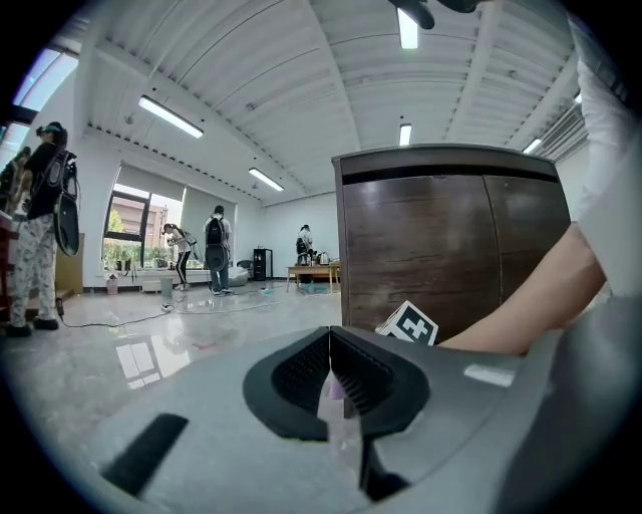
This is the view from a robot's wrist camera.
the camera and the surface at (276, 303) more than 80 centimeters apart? Yes.
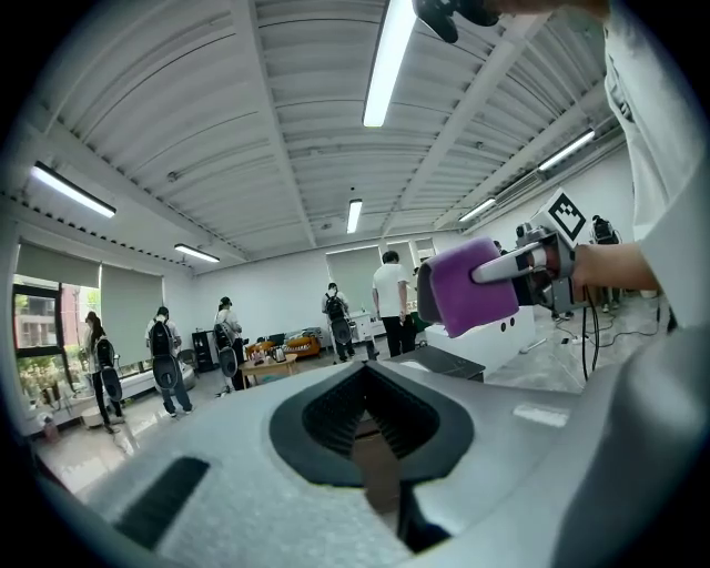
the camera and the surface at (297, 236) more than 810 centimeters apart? No.
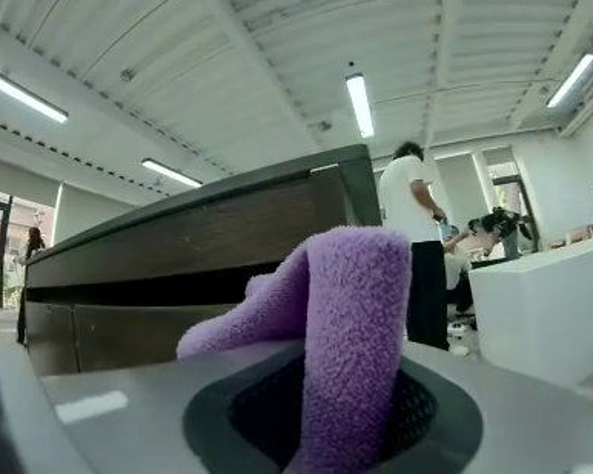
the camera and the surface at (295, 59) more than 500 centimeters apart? No.
